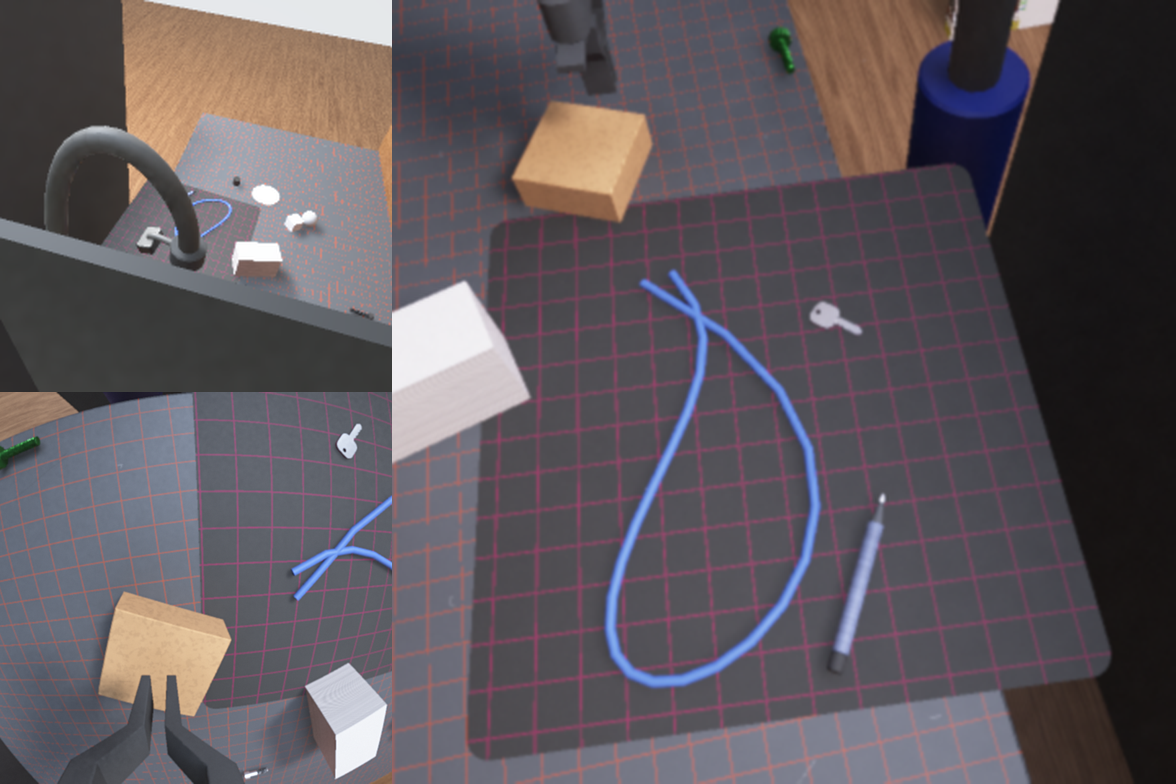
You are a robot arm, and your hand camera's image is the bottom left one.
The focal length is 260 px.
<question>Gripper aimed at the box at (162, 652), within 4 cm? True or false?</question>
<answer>true</answer>
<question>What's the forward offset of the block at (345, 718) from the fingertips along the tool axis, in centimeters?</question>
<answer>about 3.2 cm</answer>
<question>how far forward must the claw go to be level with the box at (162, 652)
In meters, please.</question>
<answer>about 0.057 m</answer>
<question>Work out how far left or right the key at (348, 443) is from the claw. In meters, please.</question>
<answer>right by 0.147 m</answer>
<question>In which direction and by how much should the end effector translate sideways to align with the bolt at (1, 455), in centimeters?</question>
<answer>left by 12.3 cm</answer>
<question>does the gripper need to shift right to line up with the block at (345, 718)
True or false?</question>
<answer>true</answer>
